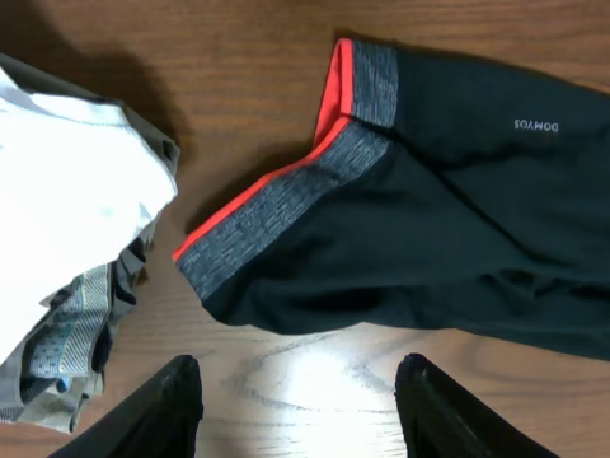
Who's closer to the camera, the spot at pixel [493, 349] or the spot at pixel [381, 224]? Return JSON.
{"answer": "spot at pixel [381, 224]"}

Who's closer to the camera, the spot at pixel [402, 328] or the spot at pixel [290, 225]? Return JSON.
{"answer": "spot at pixel [290, 225]"}

In this image, is the spot at pixel [400, 347] over 60 cm away from the camera? Return JSON.
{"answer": false}

How far does the spot at pixel [378, 377] lie from the point of view of this shot (cm)? Return JSON.
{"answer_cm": 37.5}

